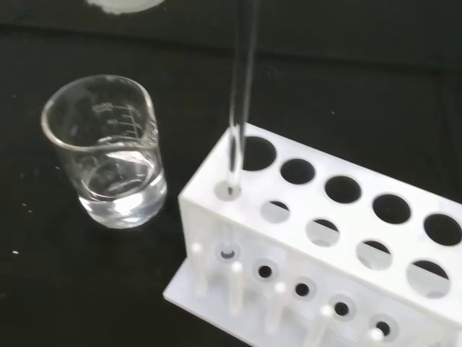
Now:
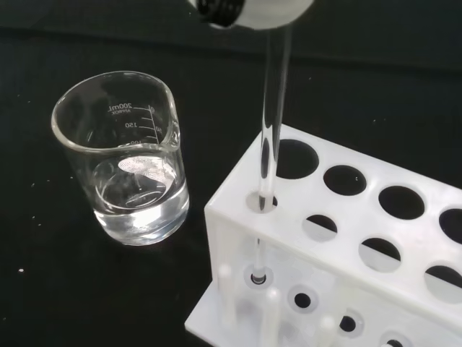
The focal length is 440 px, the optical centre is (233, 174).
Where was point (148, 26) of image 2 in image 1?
[123, 20]
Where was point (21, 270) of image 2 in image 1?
[15, 251]
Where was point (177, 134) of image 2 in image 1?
[155, 131]
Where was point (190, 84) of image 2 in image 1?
[164, 77]
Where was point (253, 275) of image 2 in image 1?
[222, 252]
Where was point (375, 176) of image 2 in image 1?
[323, 167]
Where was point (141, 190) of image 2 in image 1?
[122, 178]
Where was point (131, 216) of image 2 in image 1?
[113, 203]
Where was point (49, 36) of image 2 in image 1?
[28, 29]
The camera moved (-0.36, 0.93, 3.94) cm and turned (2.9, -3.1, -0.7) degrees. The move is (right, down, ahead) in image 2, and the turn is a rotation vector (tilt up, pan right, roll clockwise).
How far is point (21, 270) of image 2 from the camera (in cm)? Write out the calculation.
In image 1: (15, 251)
Lens distortion: small
Without the rotation = (15, 251) rotated by (-2.9, 3.1, 0.7) degrees = (41, 269)
Parallax in x = 41 - 21 = 20 px
Pixels from centre = 41 - 233 = -192 px
Depth = (focal length * move right - pixels from centre * move ahead) / parallax = (440 * (-0.36) - (-192) * 3.94) / 20 = (-158.4 - (-756.48)) / 20 = 598.08 / 20 = 29.9 cm
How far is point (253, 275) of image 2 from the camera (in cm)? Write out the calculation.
In image 1: (222, 252)
Lens distortion: small
Without the rotation = (222, 252) rotated by (-2.9, 3.1, 0.7) degrees = (245, 275)
Parallax in x = 245 - 253 = -8 px, too small to triangulate
Depth ≈ 27.9 cm
